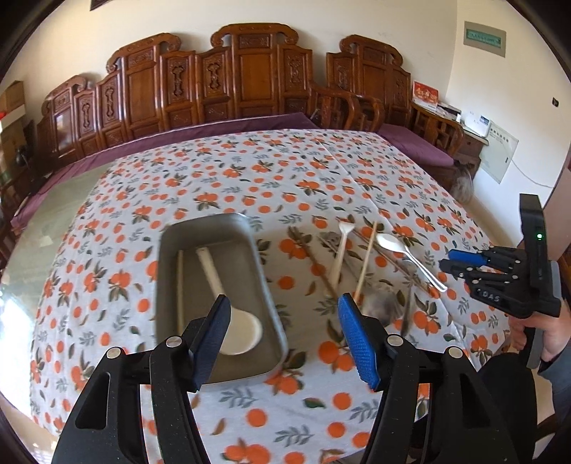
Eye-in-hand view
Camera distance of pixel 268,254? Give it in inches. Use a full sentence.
Relative to the camera, pixel 268,254 sits at a depth of 12.3 in.
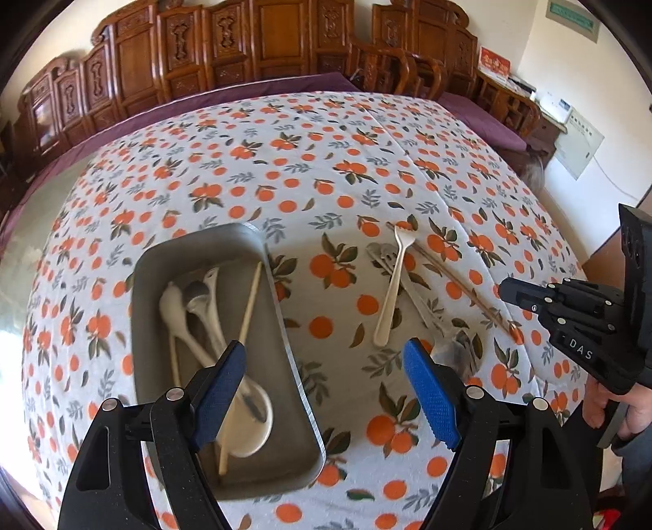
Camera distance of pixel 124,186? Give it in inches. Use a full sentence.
Relative to the camera, pixel 124,186 sits at a depth of 12.0 in.
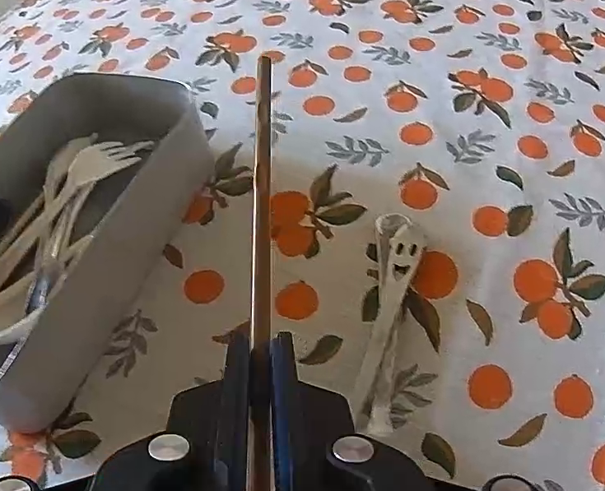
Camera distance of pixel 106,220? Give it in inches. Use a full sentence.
Relative to the camera, pixel 106,220 sits at a depth of 8.6 in.
